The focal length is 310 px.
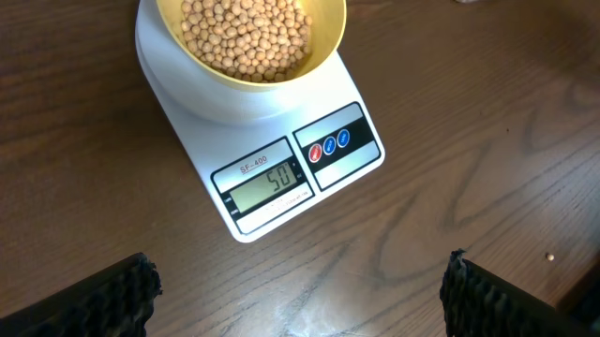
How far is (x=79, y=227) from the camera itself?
8.62 inches

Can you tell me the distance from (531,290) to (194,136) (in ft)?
1.215

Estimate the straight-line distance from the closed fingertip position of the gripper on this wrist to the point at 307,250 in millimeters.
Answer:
170

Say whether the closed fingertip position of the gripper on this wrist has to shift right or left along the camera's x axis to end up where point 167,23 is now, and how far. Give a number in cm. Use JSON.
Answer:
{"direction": "left", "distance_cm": 7.4}

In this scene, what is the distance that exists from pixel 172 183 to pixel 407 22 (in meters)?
0.281

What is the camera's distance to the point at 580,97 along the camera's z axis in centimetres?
37.5

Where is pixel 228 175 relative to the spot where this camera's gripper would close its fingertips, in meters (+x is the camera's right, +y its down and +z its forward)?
(-0.055, -0.029, 0.136)

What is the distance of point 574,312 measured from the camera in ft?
1.084

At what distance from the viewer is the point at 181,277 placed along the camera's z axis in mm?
233

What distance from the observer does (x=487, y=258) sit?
0.310m

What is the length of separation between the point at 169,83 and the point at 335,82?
13.2 centimetres

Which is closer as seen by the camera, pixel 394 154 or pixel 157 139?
pixel 157 139

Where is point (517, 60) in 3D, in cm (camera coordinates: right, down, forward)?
(25.2, -12.8, 35.4)

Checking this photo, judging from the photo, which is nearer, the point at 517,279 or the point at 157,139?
the point at 157,139

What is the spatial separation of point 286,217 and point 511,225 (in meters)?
0.250

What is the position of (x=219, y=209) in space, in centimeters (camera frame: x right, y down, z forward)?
(-6.2, 3.0, 22.9)

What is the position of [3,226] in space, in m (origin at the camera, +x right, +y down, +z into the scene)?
(-0.206, 0.039, 0.207)

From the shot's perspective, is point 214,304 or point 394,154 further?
point 394,154

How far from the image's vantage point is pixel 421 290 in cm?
28.6

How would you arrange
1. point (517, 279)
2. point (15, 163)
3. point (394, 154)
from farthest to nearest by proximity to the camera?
point (517, 279) → point (394, 154) → point (15, 163)

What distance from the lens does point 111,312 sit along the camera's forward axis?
0.077 metres

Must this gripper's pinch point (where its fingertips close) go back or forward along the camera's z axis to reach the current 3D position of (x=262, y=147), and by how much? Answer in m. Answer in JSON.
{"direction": "forward", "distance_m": 0.145}

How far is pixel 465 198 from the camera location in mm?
311

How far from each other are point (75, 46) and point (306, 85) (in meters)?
0.181

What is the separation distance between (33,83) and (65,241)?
0.119 meters

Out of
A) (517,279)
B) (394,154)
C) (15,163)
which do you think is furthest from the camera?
(517,279)

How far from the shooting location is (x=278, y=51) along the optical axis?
22.4 centimetres
